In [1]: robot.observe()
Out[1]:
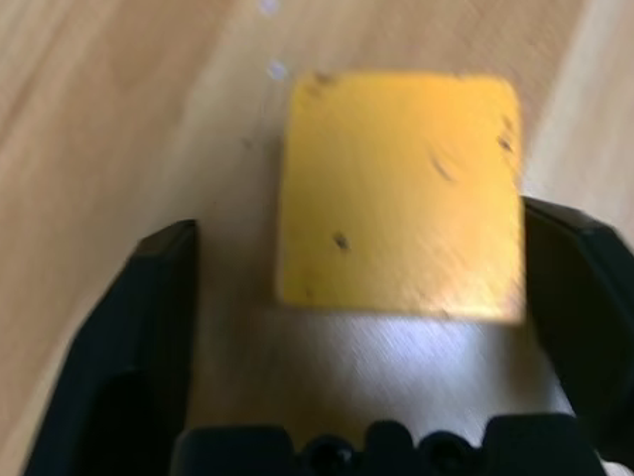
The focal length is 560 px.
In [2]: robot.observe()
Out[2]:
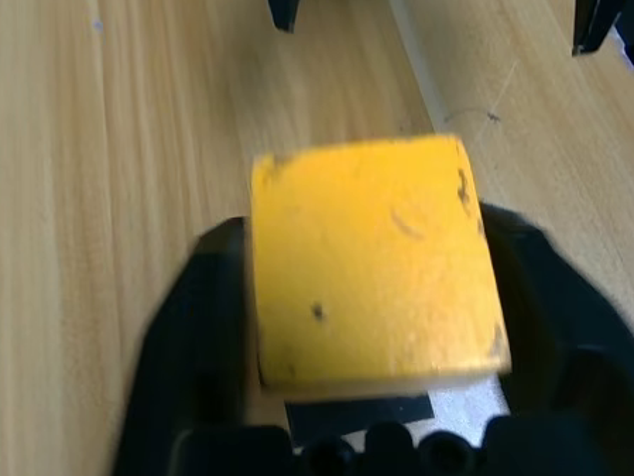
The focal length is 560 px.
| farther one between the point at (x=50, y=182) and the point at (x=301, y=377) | point at (x=50, y=182) |
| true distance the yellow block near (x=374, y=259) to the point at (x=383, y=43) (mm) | 186 |
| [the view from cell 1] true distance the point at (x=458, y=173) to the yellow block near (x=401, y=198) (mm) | 11 |
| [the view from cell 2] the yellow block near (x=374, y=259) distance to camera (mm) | 99 |
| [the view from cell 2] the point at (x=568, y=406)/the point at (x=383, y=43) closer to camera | point at (x=568, y=406) |
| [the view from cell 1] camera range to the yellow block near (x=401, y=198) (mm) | 101 |
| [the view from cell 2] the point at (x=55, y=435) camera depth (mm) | 208 |
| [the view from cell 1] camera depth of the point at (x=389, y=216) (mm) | 101 |
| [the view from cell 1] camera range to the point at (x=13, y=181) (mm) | 147 |
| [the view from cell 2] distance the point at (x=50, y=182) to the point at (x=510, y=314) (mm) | 208 |
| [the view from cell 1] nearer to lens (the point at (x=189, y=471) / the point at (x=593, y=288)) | point at (x=189, y=471) |
